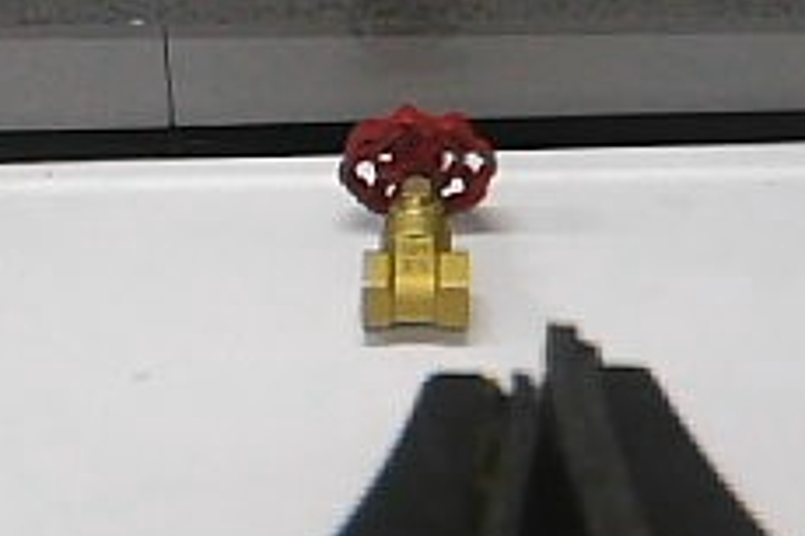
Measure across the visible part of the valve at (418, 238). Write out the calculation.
Real span ≈ 7.1 cm
Edge pixels: (418, 110), (418, 324)
Span in pixels = 324 - 110 = 214 px
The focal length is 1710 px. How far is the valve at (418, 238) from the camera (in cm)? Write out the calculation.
Depth = focal length · real span / span in pixels = 1710 · 7.1 / 214 = 56.7 cm
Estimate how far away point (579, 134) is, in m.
0.629
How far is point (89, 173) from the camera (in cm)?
60.5
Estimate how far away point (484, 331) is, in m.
0.539
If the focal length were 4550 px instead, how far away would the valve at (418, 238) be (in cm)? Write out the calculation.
Depth = focal length · real span / span in pixels = 4550 · 7.1 / 214 = 151.0 cm
